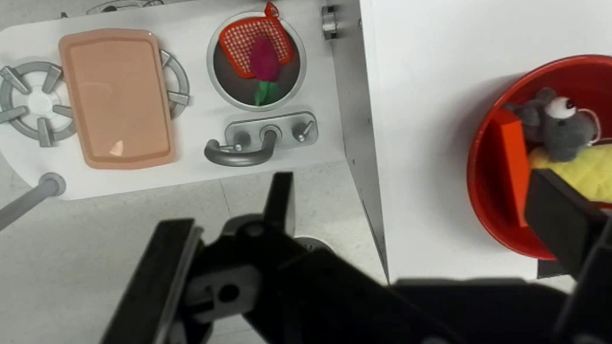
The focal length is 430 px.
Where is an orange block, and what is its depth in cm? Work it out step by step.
Pixel: (505, 126)
Opposite edges: (499, 170), (528, 164)
Apparent size = √((528 − 499)² + (170 − 164)²) = 30 px
Actual size ≈ 2.1 cm
Distance = focal length × actual size ÷ apparent size = 430 × 2.1 ÷ 30 = 30.1 cm
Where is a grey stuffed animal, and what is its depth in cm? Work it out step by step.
Pixel: (557, 126)
Opposite edges: (527, 101), (580, 149)
Apparent size = √((580 − 527)² + (149 − 101)²) = 72 px
Actual size ≈ 5.1 cm
Distance = focal length × actual size ÷ apparent size = 430 × 5.1 ÷ 72 = 30.5 cm
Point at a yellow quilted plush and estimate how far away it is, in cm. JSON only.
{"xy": [608, 171], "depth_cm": 31.2}
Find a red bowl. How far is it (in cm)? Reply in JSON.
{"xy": [608, 85], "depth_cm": 32.2}
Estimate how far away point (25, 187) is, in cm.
123.3
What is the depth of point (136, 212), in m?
1.280
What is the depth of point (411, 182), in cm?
37.1
